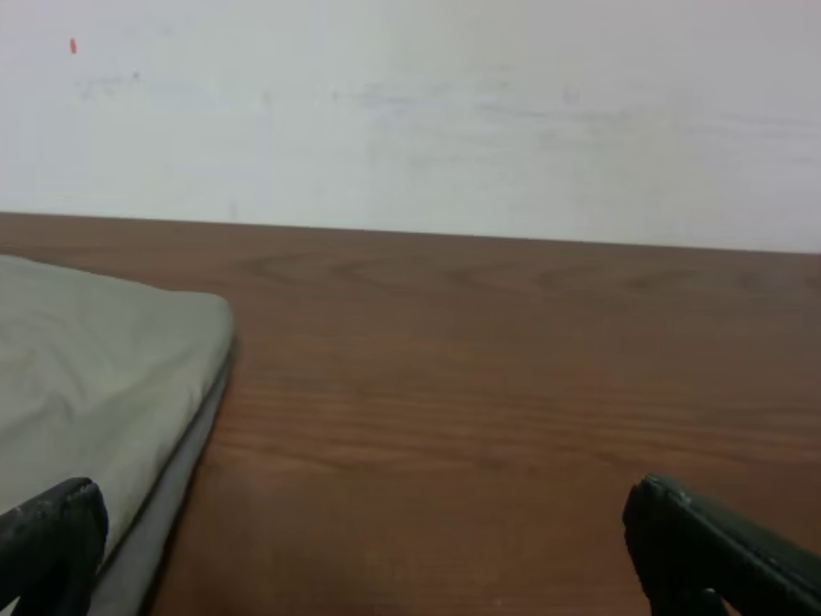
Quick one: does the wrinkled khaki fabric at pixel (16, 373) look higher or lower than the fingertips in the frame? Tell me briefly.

The wrinkled khaki fabric at pixel (16, 373) is higher in the frame.

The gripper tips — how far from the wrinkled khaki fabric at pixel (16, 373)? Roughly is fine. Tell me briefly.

11 inches from the fingertips.

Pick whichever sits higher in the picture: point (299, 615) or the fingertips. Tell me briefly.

In the picture, the fingertips appear higher than point (299, 615).

